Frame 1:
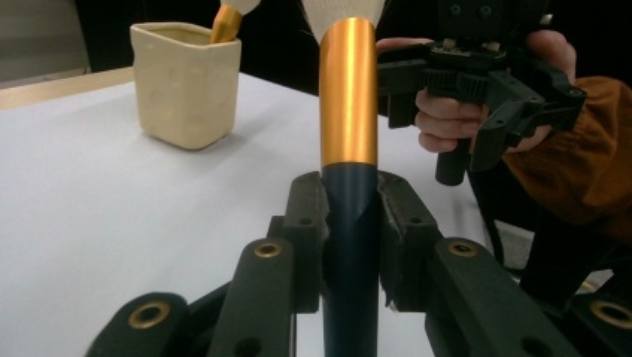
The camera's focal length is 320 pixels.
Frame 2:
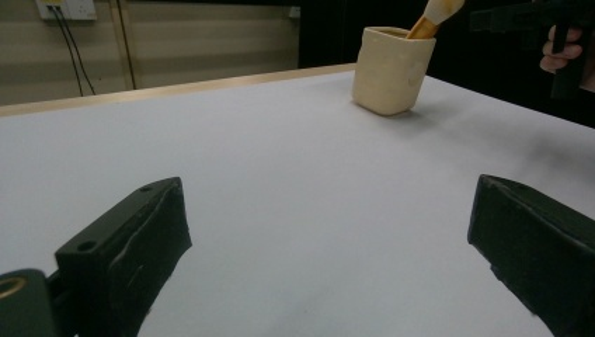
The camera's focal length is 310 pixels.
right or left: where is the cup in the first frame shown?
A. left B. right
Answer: A.
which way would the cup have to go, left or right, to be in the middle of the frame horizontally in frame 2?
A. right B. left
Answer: B.
